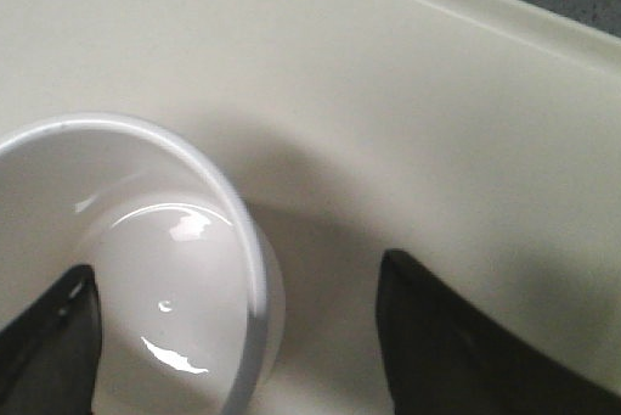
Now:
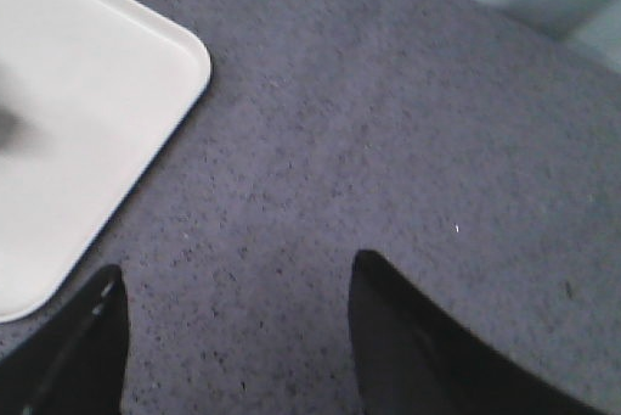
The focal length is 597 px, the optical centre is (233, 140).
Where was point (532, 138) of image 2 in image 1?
out of view
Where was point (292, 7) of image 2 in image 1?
out of view
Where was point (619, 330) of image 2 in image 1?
out of view
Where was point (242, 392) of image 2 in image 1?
out of view
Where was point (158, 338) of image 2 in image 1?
out of view
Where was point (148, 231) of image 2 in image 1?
out of view
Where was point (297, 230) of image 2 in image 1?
out of view
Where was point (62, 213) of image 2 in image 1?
out of view
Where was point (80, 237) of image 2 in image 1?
out of view
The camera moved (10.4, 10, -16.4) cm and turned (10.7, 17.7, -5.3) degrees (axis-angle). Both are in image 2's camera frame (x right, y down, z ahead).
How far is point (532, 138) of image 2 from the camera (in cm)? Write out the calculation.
In image 1: out of view, so can't triangulate
Depth ≈ 41.2 cm
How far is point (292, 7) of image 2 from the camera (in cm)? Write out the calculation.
In image 1: out of view, so can't triangulate
Depth ≈ 43.3 cm
